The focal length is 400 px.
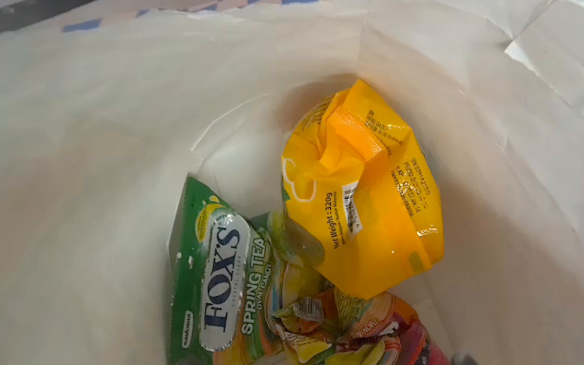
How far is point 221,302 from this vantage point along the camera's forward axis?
0.326 m

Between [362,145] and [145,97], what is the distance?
0.454ft

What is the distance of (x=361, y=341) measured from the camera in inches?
12.15

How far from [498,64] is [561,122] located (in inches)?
1.47

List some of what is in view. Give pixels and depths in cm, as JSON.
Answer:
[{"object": "orange-yellow packet", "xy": [359, 196], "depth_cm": 27.4}]

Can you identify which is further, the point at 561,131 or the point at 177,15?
the point at 561,131

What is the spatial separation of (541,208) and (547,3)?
131 mm

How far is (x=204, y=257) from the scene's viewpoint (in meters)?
0.326

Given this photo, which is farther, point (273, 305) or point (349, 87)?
point (273, 305)

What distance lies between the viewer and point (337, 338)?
317mm

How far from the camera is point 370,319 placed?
11.92 inches

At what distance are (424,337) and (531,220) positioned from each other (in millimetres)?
121

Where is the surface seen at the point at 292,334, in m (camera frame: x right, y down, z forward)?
(0.002, 0.103, 0.300)

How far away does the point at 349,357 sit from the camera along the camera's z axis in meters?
0.304

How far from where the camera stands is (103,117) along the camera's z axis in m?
0.204

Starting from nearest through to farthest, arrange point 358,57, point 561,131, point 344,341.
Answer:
1. point 561,131
2. point 358,57
3. point 344,341

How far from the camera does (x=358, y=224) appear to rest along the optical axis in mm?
276

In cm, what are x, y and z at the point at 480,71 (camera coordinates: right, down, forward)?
(9.1, -5.0, 18.5)
